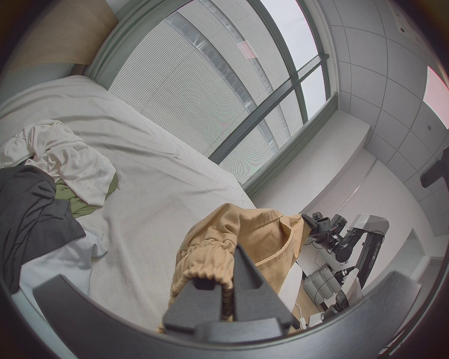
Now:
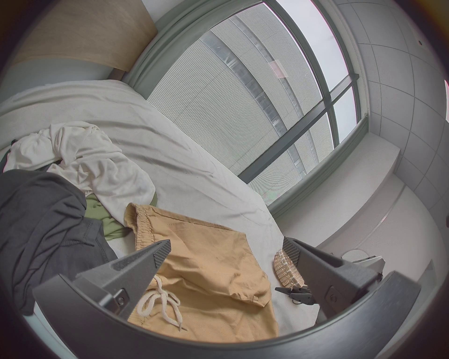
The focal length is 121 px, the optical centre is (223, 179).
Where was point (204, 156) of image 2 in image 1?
[170, 140]
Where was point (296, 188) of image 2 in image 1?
[268, 164]
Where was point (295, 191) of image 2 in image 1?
[267, 167]
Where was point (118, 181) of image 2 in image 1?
[81, 166]
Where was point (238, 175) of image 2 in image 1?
[210, 155]
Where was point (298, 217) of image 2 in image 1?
[273, 192]
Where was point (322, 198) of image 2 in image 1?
[295, 172]
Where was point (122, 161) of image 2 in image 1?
[83, 148]
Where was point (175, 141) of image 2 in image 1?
[137, 127]
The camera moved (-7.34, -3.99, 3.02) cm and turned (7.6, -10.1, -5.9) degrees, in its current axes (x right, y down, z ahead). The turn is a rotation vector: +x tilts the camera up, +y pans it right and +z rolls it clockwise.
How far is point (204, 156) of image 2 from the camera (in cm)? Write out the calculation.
In image 1: (170, 140)
Lens distortion: too large to triangulate
Estimated depth ≈ 90.6 cm
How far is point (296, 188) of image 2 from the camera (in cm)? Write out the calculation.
In image 1: (268, 164)
Lens distortion: too large to triangulate
Estimated depth ≈ 166.4 cm
